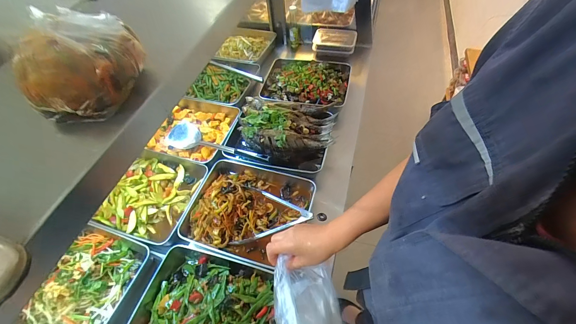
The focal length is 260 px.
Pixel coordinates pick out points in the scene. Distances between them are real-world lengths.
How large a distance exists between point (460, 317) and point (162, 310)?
55.9 centimetres

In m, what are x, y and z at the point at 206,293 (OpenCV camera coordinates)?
(-0.169, 0.274, 0.544)

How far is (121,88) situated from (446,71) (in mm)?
2697

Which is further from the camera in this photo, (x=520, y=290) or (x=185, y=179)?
(x=185, y=179)

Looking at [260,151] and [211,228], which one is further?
[260,151]

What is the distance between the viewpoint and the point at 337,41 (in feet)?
3.351

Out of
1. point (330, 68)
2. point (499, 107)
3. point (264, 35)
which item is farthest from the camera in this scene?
point (264, 35)

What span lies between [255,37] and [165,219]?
2.608ft

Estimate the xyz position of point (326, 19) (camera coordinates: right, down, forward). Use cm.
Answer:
(16.8, -62.0, 113.4)

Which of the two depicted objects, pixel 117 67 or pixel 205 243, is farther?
pixel 205 243

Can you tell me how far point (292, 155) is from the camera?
2.472 ft

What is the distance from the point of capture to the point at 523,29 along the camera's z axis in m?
0.207

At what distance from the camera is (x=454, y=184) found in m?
0.236

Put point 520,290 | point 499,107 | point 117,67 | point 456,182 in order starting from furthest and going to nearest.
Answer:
point 117,67 → point 456,182 → point 499,107 → point 520,290

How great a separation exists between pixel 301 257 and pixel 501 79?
0.375 m

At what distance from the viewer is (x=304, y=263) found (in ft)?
1.538

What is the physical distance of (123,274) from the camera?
617mm

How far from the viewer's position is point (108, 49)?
11.44 inches

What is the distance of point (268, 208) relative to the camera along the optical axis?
0.689m

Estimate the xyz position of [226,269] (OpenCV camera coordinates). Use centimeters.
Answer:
(-13.9, 24.3, 58.8)

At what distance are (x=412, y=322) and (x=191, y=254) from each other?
1.772 ft

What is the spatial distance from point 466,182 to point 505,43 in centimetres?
12.0

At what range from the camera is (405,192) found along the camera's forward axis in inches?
11.60
